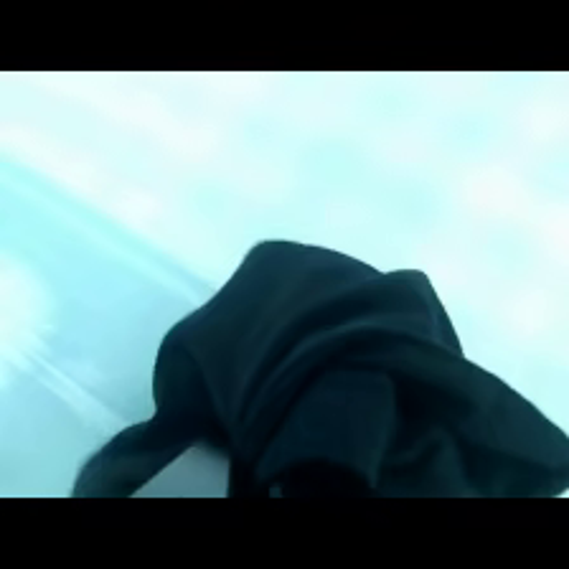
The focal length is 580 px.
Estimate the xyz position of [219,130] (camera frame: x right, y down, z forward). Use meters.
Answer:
(-0.023, -0.158, 0.496)

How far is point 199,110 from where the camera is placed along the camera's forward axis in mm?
505

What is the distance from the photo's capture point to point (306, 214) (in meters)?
0.463

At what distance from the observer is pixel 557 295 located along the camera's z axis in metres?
0.408

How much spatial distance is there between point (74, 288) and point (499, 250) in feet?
1.100

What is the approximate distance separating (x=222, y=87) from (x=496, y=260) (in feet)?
0.885

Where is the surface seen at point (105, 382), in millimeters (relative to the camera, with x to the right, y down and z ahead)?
(-113, 53, 463)

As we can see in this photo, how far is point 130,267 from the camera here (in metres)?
0.482

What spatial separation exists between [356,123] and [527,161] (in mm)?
133

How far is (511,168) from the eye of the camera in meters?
0.442

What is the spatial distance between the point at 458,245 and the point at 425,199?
0.147 ft

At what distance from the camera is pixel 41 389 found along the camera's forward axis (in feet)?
1.553

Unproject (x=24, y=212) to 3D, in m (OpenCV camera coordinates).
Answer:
(-0.198, -0.093, 0.518)

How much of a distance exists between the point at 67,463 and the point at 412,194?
340mm

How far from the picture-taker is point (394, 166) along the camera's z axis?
1.512ft

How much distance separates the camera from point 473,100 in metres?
0.464

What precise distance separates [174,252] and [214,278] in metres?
0.043

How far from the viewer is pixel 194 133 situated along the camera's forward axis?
50.1 cm
